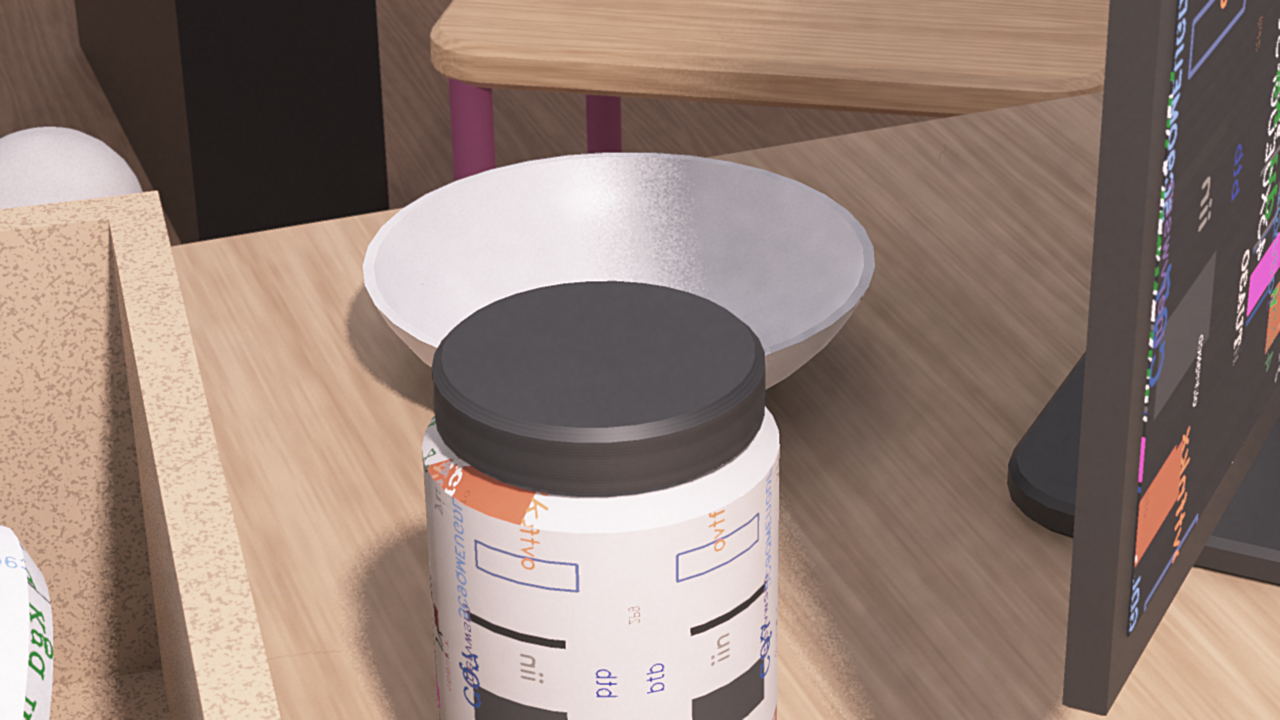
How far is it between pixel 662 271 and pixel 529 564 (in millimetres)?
301

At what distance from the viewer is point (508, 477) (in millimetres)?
523

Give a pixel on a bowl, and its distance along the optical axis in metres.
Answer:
[630, 235], 0.824 metres

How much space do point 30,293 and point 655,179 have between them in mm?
269

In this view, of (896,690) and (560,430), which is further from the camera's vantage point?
(896,690)

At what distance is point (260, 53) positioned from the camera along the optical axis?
2394mm

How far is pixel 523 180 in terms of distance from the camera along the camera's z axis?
2.695ft

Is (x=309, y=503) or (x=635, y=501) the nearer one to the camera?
(x=635, y=501)

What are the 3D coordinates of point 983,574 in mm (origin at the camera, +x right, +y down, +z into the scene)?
(85, 53, 685)

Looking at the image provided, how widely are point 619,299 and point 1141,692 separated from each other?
0.169m

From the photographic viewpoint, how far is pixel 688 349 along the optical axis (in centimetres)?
54.1

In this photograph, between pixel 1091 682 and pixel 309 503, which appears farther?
pixel 309 503

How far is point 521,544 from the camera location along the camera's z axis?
1.721 ft

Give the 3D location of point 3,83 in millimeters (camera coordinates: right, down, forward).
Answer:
(-672, -292, 2918)

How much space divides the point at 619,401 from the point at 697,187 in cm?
30.7

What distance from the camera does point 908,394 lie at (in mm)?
767

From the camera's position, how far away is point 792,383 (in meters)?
0.774

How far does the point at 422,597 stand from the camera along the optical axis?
680 mm
